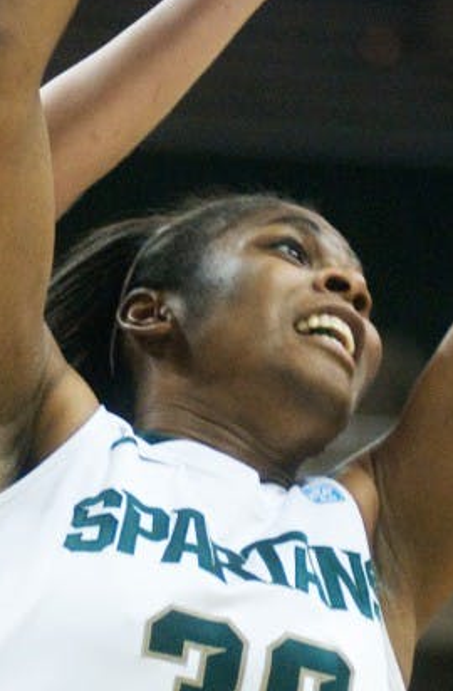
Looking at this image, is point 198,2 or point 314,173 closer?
point 198,2

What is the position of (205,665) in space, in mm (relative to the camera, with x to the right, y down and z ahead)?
(-21, 322, 4540)

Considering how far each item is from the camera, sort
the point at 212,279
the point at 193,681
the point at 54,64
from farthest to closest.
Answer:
1. the point at 54,64
2. the point at 212,279
3. the point at 193,681

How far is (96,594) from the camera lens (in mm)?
4546

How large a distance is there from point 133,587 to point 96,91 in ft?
4.00

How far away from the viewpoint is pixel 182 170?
117 ft

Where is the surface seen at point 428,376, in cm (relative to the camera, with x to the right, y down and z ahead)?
(24, 4, 540)

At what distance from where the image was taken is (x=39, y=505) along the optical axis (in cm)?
471

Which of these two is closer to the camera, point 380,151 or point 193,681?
point 193,681

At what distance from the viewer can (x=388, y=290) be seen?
35.5 metres

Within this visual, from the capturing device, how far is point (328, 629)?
185 inches

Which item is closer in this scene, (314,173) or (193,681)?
(193,681)

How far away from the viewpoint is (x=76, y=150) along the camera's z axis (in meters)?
5.61

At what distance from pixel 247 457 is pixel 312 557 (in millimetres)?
374

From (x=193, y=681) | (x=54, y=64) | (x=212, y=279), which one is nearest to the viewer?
(x=193, y=681)

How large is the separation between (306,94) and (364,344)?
30980 millimetres

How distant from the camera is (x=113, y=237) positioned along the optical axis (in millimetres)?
6010

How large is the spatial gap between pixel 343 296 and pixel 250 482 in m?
0.39

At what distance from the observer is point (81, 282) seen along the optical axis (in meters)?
5.97

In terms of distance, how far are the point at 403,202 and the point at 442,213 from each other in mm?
355

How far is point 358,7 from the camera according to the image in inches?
1441

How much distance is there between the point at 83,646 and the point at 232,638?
0.56 ft

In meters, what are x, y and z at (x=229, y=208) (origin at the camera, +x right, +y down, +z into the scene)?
(0.00, -0.17, 5.58)
